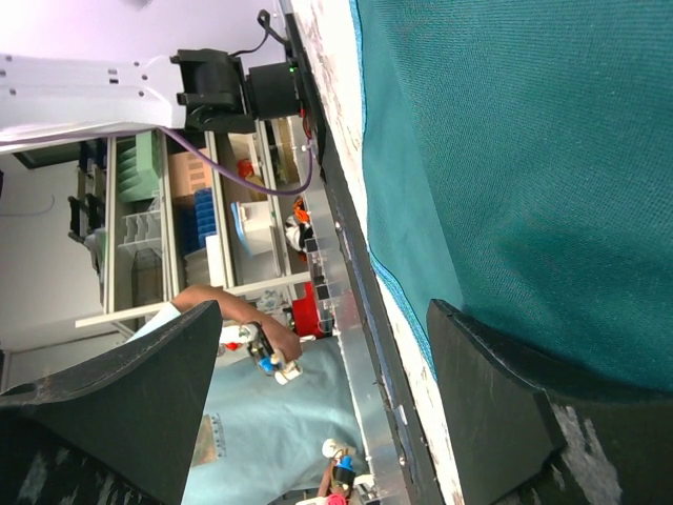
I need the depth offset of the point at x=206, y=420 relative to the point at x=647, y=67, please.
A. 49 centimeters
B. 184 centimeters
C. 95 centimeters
C.
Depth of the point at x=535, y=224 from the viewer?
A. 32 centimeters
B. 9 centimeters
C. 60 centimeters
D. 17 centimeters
B.
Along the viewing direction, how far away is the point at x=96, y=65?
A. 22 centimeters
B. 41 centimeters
B.
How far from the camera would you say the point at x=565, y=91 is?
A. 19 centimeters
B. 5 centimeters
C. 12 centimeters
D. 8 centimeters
D.
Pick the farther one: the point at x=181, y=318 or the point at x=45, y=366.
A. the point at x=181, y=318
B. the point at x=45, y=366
B.
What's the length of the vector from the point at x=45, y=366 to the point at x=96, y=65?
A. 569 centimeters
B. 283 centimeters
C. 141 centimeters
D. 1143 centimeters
B.
